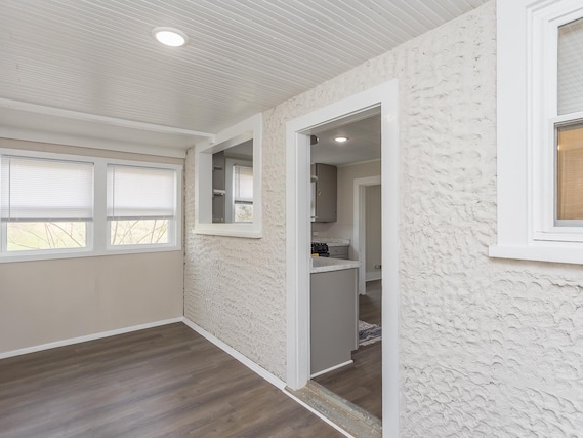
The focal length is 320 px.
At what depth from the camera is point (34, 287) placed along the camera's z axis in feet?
11.5

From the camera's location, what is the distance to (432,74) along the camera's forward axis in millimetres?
1633

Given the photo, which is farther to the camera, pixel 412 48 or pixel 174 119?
pixel 174 119

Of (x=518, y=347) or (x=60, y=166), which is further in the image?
(x=60, y=166)

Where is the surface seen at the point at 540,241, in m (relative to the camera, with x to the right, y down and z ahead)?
(1.01, 0.09, 1.29)

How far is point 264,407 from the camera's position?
2.40 m

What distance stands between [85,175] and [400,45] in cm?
366

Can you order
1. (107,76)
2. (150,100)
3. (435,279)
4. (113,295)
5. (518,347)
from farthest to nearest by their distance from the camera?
(113,295) → (150,100) → (107,76) → (435,279) → (518,347)

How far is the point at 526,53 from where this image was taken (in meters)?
1.29

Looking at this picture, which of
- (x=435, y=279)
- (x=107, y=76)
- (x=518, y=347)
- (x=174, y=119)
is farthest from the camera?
(x=174, y=119)

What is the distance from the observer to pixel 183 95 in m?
2.52

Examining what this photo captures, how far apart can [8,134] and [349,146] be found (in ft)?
12.6

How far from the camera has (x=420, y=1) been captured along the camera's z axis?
1420 millimetres

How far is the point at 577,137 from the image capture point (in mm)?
1253

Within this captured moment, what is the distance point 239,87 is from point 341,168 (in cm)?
401

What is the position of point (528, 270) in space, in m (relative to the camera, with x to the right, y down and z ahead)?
(0.98, 0.21, 1.31)

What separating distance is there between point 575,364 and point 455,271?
535 millimetres

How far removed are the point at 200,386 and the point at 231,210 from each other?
2.43 m

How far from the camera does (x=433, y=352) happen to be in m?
1.63

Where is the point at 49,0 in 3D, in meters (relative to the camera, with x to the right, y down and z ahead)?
(-1.04, -0.94, 1.41)

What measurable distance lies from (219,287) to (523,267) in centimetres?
293

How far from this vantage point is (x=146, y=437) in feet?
6.86

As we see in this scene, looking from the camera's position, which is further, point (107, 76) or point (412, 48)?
point (107, 76)
